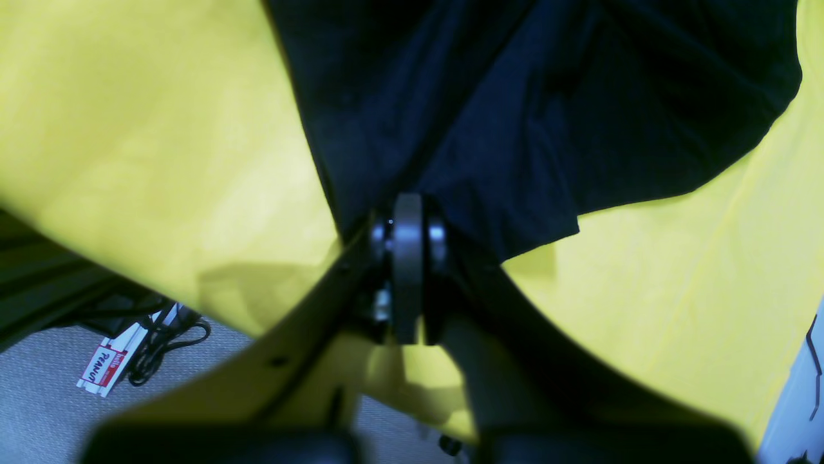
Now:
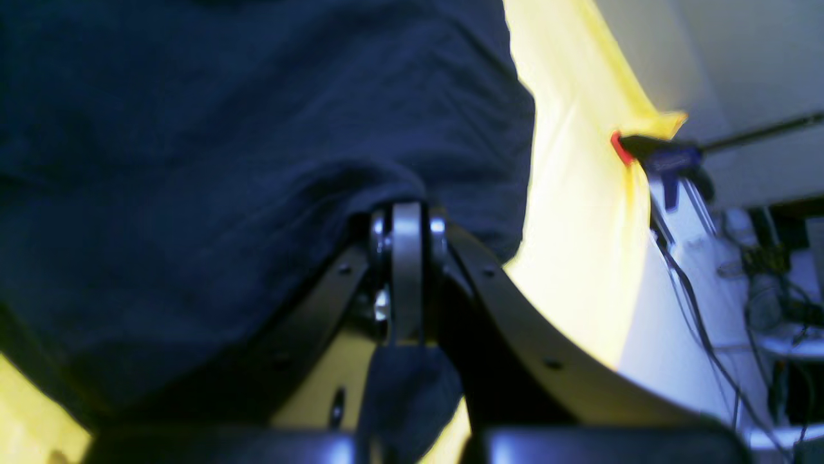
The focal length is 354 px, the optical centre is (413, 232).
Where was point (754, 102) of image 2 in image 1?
out of view
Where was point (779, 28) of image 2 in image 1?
out of view
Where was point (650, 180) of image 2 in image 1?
out of view
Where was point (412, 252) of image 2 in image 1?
moved
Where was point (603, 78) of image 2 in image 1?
out of view
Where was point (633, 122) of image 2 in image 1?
out of view
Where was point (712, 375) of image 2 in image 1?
out of view
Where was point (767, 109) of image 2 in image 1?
out of view
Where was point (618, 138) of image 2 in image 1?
out of view
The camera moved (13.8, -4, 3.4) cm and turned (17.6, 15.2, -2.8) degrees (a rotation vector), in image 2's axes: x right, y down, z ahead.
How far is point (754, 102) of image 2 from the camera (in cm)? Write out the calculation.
In image 1: out of view, so can't triangulate
Estimated depth ~ 55.0 cm
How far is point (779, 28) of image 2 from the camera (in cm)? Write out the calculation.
In image 1: out of view, so can't triangulate
Estimated depth ~ 48.3 cm
